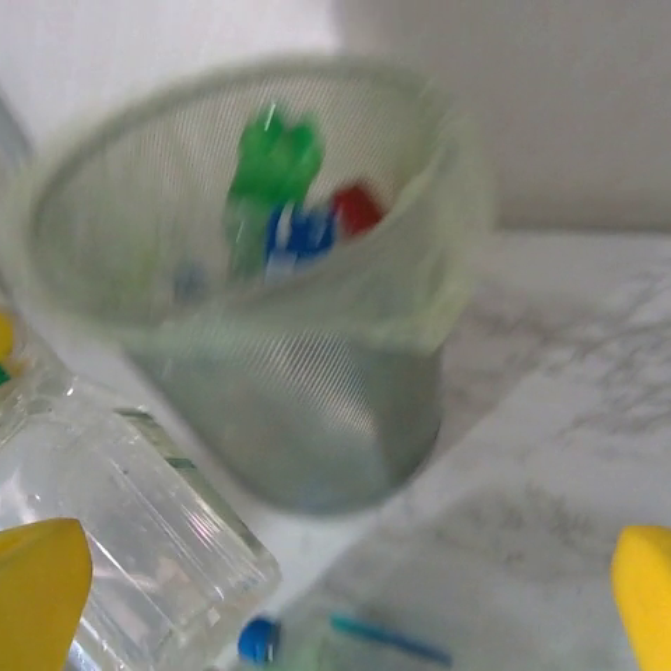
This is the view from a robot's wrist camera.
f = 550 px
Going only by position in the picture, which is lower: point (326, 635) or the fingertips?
point (326, 635)
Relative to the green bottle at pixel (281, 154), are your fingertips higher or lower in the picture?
lower
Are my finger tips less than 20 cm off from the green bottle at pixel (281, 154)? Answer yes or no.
no
